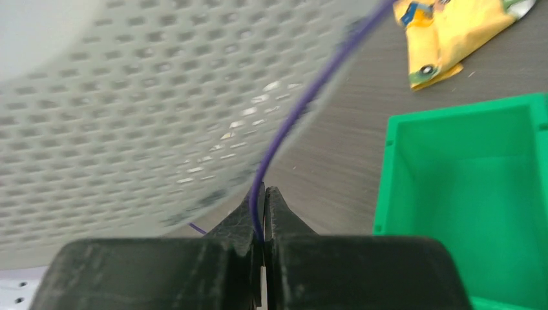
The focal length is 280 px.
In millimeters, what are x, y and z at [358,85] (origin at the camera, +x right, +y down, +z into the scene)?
(147, -122, 467)

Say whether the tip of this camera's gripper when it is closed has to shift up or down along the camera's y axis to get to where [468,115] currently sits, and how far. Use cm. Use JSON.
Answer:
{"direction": "up", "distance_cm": 5.7}

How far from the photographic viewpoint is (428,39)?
0.404m

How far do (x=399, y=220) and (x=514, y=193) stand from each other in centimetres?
10.9

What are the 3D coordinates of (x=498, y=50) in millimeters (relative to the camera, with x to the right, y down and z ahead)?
(289, -137, 350)

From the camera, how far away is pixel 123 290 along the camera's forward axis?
0.102ft

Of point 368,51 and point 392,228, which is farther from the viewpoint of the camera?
point 368,51

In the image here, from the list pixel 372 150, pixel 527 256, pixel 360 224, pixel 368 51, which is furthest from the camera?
pixel 368 51

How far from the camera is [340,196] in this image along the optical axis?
1.215 feet

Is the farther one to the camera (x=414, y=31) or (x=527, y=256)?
(x=414, y=31)

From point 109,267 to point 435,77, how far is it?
0.438m

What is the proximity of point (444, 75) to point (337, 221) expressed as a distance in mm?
242

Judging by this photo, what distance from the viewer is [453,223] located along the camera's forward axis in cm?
27.4

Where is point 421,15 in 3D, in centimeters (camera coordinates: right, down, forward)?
(24.0, -22.8, 44.1)

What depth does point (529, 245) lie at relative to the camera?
0.233 metres

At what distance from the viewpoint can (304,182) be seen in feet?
1.386

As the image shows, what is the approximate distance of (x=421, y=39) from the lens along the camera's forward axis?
1.350 feet

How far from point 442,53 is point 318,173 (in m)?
0.226

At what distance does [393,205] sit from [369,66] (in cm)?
30.5

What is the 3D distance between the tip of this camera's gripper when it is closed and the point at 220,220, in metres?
0.359

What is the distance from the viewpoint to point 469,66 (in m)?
0.361

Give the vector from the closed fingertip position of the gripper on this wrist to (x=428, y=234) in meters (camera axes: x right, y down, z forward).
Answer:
(0.163, 0.059, 0.133)

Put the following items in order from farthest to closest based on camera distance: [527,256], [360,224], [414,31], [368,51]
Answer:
[368,51] → [414,31] → [360,224] → [527,256]

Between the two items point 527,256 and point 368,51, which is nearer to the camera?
point 527,256

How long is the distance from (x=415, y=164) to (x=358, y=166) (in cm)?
7.7

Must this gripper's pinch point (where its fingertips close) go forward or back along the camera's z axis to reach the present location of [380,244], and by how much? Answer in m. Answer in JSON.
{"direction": "back", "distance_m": 0.115}

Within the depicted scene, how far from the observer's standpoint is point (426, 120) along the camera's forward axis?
0.269 metres
